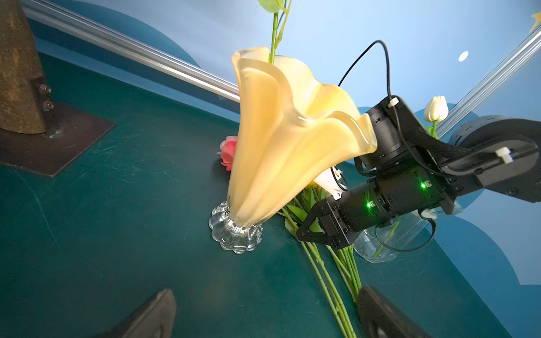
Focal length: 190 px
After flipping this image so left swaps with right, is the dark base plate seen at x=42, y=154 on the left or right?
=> Right.
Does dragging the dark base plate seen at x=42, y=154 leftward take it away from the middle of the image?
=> Yes.
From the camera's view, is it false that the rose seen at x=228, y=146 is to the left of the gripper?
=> No.
